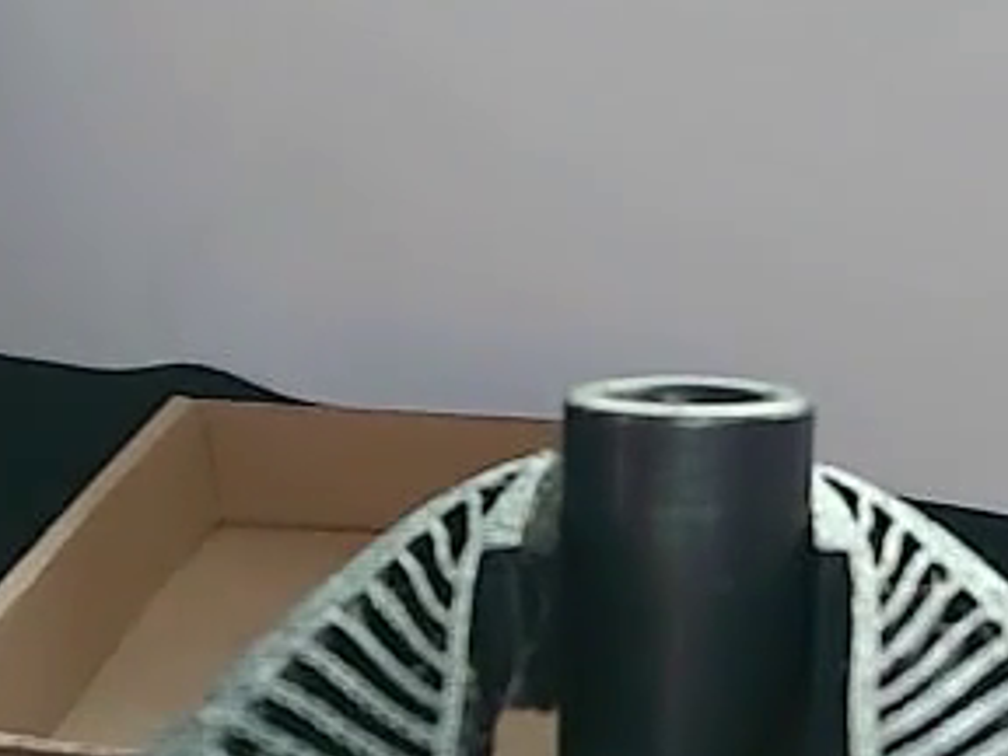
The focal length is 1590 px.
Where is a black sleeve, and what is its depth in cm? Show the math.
Location: (684, 652)
Edge pixels: (557, 637), (805, 647)
Span in the image = sqrt((805 - 557)**2 + (647 - 637)**2) = 248 px
True span ~ 2.0 cm
Depth = focal length * true span / span in the image = 1590 * 2.0 / 248 = 12.8 cm
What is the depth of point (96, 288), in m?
0.576
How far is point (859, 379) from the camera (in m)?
0.507
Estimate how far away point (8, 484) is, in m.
0.519
